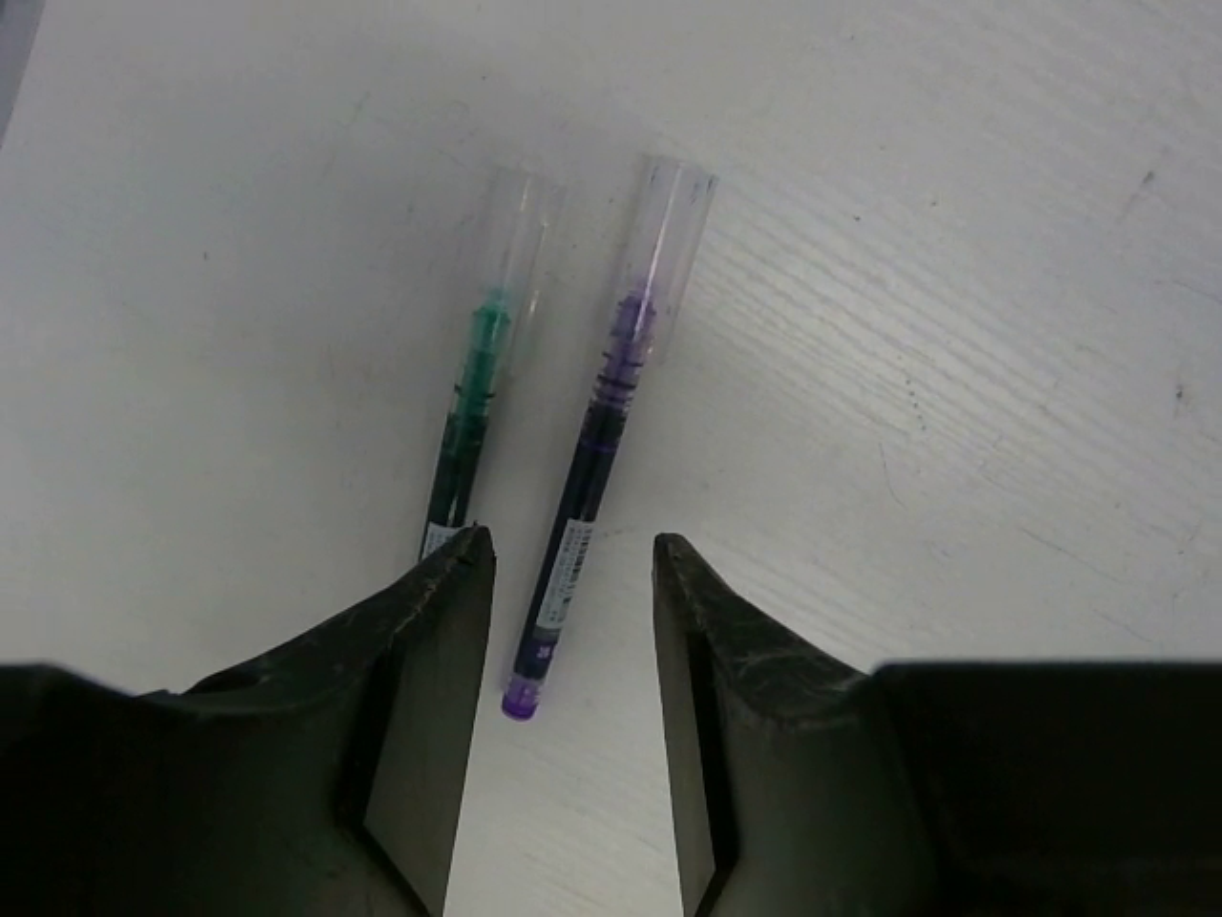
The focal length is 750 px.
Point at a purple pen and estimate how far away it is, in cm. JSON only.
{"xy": [676, 195], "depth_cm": 16.5}
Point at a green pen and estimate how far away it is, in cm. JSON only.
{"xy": [524, 205], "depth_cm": 16.6}
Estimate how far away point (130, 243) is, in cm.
17.5
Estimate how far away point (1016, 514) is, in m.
0.179
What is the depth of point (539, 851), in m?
0.213
